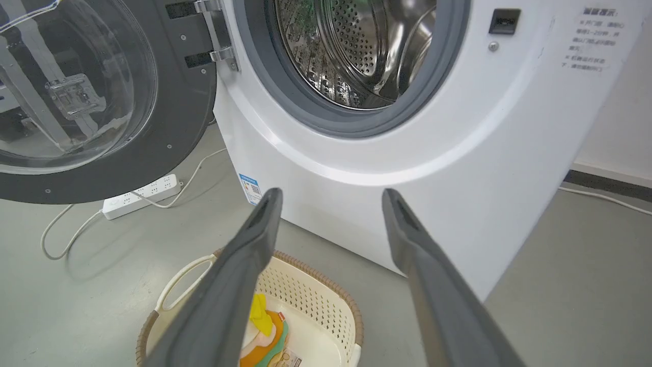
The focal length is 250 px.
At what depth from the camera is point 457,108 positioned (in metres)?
0.287

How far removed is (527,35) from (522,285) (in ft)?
1.659

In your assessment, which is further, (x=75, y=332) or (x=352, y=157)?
(x=75, y=332)

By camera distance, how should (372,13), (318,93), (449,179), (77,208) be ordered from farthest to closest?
(77,208) > (372,13) > (318,93) > (449,179)

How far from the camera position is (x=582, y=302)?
0.459m

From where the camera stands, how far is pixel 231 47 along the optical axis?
1.425 ft

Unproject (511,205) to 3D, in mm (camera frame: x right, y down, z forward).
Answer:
(227, 30, 295)

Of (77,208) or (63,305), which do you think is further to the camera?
(77,208)

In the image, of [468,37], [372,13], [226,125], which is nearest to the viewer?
[468,37]

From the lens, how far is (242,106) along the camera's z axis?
493 mm

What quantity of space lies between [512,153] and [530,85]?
0.237 ft

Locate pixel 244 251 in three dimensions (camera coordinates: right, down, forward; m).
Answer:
(-0.025, 0.022, 0.077)

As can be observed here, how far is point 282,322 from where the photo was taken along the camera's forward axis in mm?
439

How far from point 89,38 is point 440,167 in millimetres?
506

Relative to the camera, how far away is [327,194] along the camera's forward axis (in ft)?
1.602

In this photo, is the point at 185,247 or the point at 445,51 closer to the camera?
the point at 445,51

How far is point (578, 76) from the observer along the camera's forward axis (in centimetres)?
20.0

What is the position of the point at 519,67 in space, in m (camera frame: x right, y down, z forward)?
(0.188, -0.109, 0.232)

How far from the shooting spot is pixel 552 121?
0.228 metres

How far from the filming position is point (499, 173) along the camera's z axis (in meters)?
0.283

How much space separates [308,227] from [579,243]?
640mm

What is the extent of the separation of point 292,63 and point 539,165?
1.386 ft

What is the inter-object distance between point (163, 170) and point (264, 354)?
375 mm
